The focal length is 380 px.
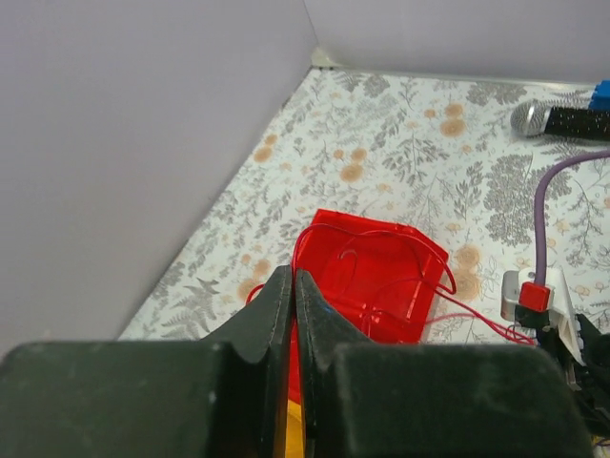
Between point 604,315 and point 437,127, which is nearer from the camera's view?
point 604,315

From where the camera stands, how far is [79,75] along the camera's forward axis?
0.477 metres

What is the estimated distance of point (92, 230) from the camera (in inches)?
21.73

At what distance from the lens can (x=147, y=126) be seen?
57.6 centimetres

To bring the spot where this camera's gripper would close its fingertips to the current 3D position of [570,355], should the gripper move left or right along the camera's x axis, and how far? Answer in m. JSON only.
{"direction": "right", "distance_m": 0.221}

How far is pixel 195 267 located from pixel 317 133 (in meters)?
0.344

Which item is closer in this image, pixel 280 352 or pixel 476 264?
pixel 280 352

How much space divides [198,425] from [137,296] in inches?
27.05

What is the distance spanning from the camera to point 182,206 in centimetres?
67.8

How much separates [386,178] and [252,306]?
54.8cm

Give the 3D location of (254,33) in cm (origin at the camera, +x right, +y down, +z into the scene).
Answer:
(-8.2, -37.3, 69.8)

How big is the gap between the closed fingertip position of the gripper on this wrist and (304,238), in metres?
0.367

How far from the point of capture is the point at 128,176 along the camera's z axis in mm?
573

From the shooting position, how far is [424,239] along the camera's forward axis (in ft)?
1.525

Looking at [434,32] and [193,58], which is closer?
[193,58]

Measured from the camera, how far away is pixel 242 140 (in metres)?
0.753

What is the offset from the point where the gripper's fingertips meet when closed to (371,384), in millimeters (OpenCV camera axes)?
(8, -5, -118)

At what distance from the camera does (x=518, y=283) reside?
0.306 m

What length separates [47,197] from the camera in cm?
48.7

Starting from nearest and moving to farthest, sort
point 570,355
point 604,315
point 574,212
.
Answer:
point 570,355 < point 604,315 < point 574,212

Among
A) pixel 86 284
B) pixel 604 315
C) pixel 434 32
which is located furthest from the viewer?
pixel 434 32

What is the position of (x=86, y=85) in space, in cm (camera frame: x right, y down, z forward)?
(-27.8, -19.3, 48.7)

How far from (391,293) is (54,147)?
482mm

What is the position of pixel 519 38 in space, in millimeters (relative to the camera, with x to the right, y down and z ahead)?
(361, -314, 599)

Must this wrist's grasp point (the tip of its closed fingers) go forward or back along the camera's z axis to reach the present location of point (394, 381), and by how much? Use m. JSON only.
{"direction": "back", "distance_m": 0.118}

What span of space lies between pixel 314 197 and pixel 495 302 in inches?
12.71

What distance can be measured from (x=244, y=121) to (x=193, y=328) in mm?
406
